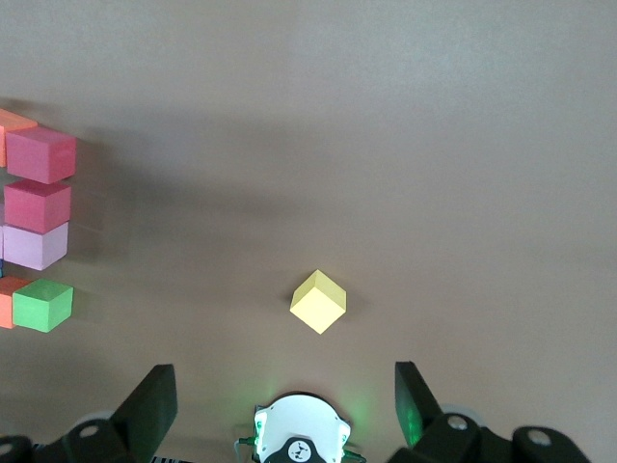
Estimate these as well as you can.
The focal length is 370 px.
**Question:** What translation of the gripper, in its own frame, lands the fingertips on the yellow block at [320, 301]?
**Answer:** right: 0.029 meters; down: 0.090 meters; forward: 0.394 meters

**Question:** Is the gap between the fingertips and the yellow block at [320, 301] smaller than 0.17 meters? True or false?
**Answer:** false

